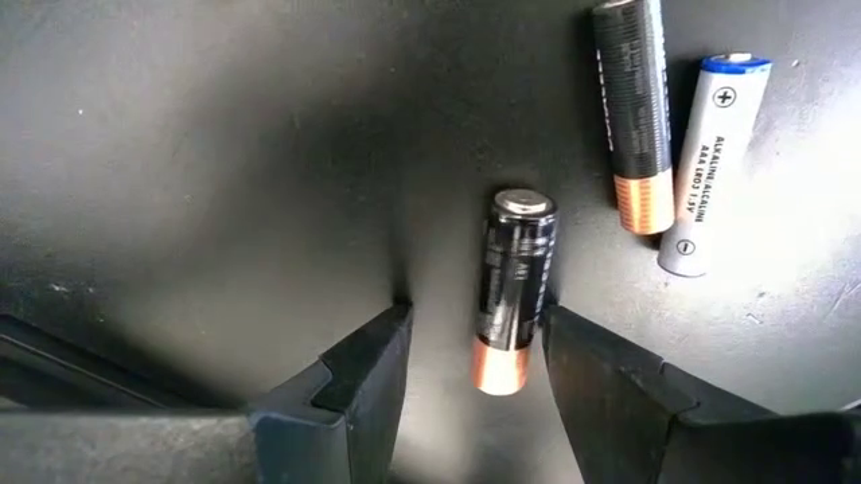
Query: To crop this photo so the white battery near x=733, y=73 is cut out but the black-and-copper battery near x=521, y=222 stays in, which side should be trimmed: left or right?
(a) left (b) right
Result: (b)
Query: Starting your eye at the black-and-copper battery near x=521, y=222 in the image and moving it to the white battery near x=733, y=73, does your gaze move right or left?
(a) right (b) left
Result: (a)
